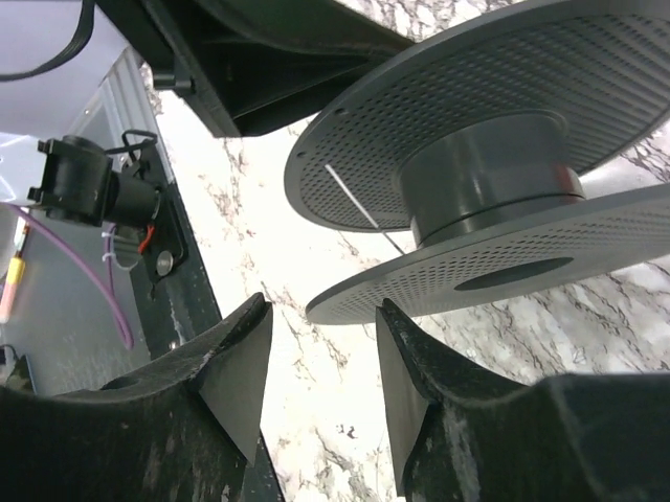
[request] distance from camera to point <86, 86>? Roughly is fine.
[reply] Maybe 66 cm.
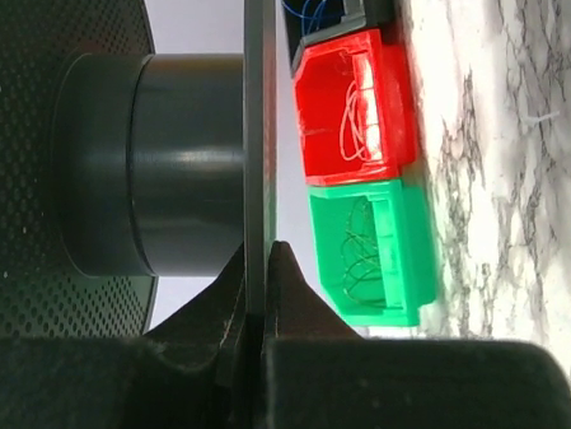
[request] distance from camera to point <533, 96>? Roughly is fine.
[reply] Maybe 24 cm.
